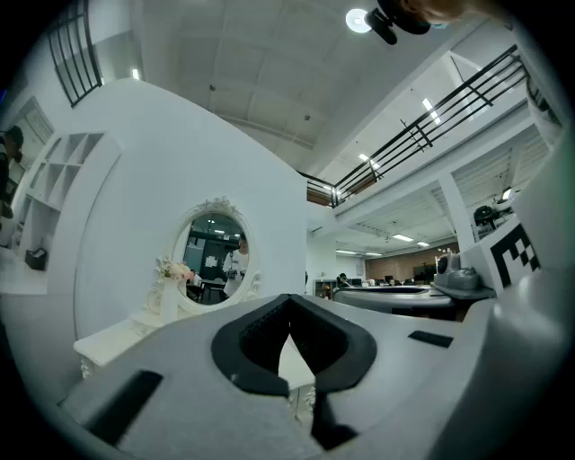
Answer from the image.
Depth-wise, which is further back, pixel (167, 231) or pixel (326, 199)? Tell me briefly. -> It's pixel (326, 199).
Give me the depth of pixel (238, 324). In inches, please. Tell me briefly. -> 2.4 inches or so.
Depth estimate for pixel (234, 250), please. In inches, please. Tell me briefly. -> Maybe 32.7 inches.
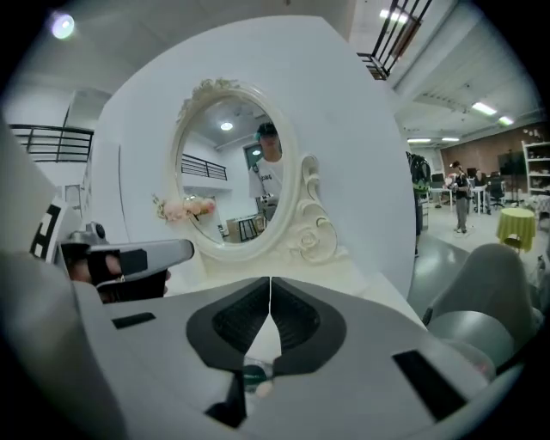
Depth-wise, which is further back, pixel (367, 128) or pixel (173, 290)? Tell me briefly. -> It's pixel (173, 290).
Give me the depth of pixel (336, 270). In inches, please. Tell me briefly. -> 13.0 inches or so.
Depth estimate for pixel (336, 267), please. In inches, please. Tell me briefly. -> Maybe 13.5 inches.
